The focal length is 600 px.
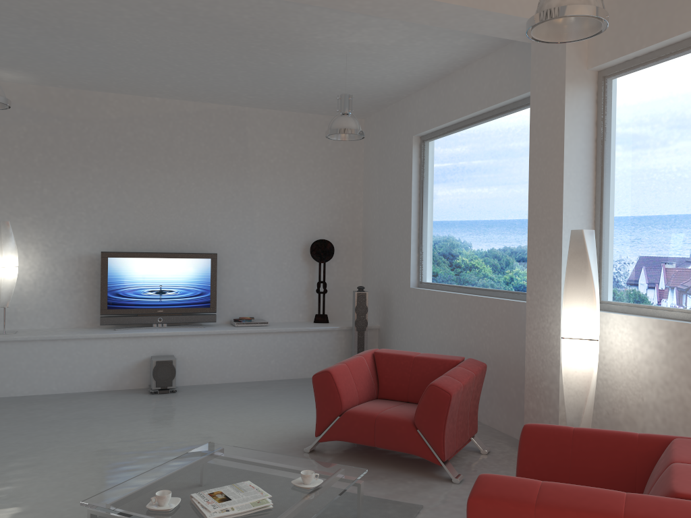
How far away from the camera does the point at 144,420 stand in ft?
18.4

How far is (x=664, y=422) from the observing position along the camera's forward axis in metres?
3.83

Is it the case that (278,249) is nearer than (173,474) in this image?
No

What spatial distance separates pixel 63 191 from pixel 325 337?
143 inches

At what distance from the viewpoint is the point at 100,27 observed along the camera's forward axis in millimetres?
5148

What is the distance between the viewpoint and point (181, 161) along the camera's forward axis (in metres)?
7.60

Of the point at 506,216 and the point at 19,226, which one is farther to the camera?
the point at 19,226

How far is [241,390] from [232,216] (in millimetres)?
2297

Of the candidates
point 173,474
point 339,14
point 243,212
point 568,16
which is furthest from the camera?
point 243,212

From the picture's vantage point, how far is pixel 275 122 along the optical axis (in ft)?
26.3

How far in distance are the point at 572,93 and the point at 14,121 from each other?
6.05 meters

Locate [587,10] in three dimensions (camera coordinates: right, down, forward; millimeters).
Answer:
(1109, -1140, 2742)

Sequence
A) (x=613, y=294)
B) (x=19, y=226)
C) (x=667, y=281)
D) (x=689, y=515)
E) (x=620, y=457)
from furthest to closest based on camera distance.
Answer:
1. (x=19, y=226)
2. (x=613, y=294)
3. (x=667, y=281)
4. (x=620, y=457)
5. (x=689, y=515)

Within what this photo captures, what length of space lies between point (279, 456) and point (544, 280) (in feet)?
7.79

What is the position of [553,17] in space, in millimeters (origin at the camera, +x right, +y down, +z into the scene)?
(967, -1121, 2780)

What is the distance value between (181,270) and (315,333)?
6.05 feet

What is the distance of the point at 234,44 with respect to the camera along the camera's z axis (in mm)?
5514

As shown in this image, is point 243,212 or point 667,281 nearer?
point 667,281

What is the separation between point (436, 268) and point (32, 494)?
4463 mm

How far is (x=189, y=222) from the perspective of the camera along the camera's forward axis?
25.1 ft

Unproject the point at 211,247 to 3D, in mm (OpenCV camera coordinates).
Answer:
(-1734, -153, 7745)

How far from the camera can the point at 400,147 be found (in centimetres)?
740

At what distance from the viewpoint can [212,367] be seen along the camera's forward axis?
7.18 meters
